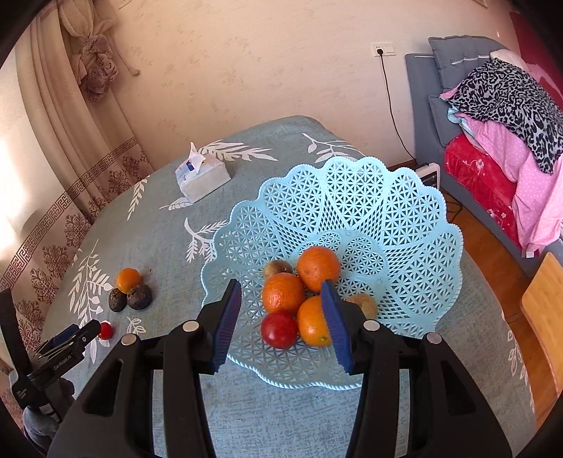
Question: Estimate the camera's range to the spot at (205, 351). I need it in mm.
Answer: It's about 67 millimeters away.

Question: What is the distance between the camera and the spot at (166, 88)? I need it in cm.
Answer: I'd say 84.7 centimeters.

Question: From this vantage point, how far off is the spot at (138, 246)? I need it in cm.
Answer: 34.9 centimeters.

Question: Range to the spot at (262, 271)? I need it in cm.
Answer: I'd estimate 20.4 centimeters.

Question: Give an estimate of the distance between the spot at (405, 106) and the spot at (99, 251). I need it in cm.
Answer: Roughly 170.0 centimeters.

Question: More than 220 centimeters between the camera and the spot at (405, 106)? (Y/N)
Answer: N

